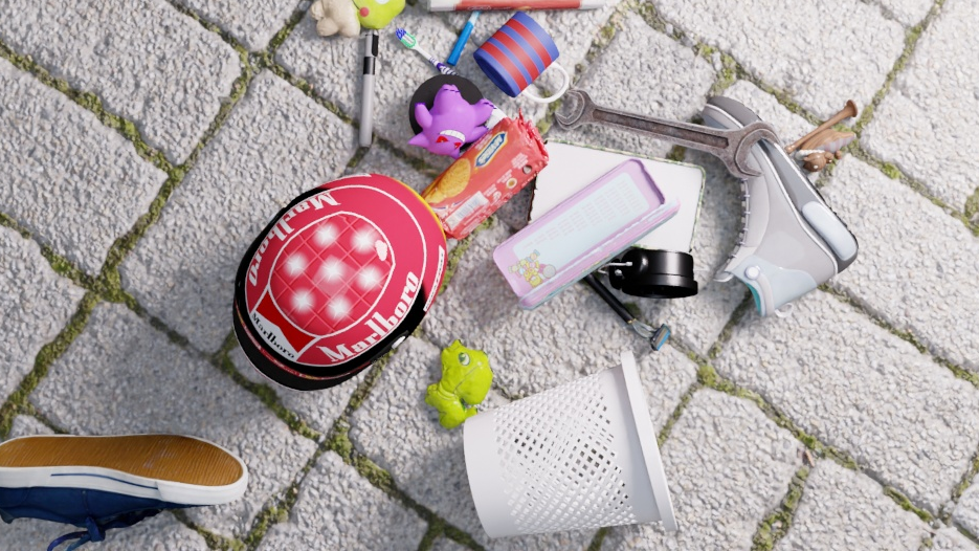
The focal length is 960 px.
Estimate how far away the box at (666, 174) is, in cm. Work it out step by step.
Opposite edges: (534, 183), (699, 211)
True size ≈ 20.3 cm
Size in the image = √((699 - 534)² + (211 - 183)²) = 167 px
Depth = focal length × true size / size in the image = 960 × 20.3 / 167 = 116.7 cm
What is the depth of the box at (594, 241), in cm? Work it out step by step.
Opposite edges: (507, 282), (656, 185)
True size ≈ 20.2 cm
Size in the image = √((656 - 507)² + (282 - 185)²) = 178 px
Depth = focal length × true size / size in the image = 960 × 20.2 / 178 = 108.9 cm
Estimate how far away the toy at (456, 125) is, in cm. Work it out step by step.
Opposite edges: (414, 104), (482, 136)
True size ≈ 8.8 cm
Size in the image = √((482 - 414)² + (136 - 104)²) = 75 px
Depth = focal length × true size / size in the image = 960 × 8.8 / 75 = 112.6 cm
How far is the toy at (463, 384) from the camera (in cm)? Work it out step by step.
Opposite edges: (477, 350), (444, 427)
True size ≈ 10.0 cm
Size in the image = √((477 - 444)² + (427 - 350)²) = 84 px
Depth = focal length × true size / size in the image = 960 × 10.0 / 84 = 114.3 cm
